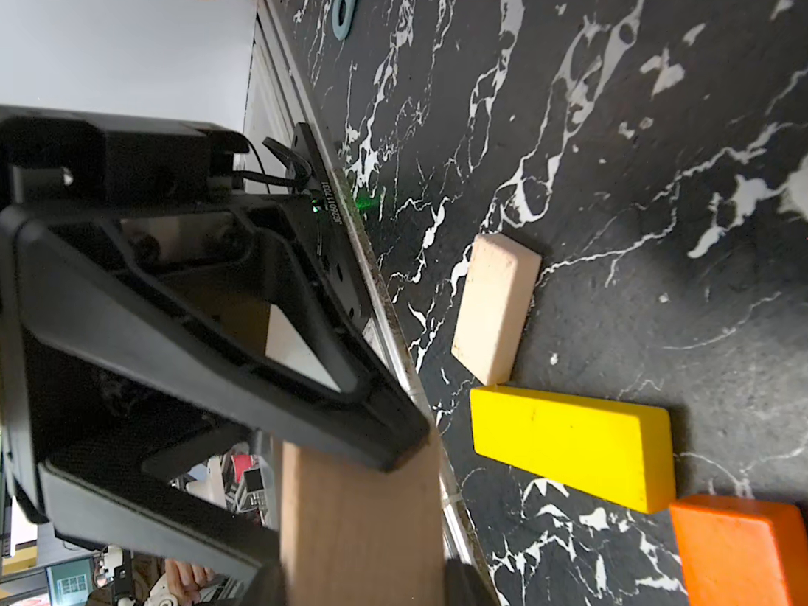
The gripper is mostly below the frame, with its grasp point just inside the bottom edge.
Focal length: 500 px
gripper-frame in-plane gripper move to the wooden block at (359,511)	Left by 0.2 centimetres and up by 1.8 centimetres.
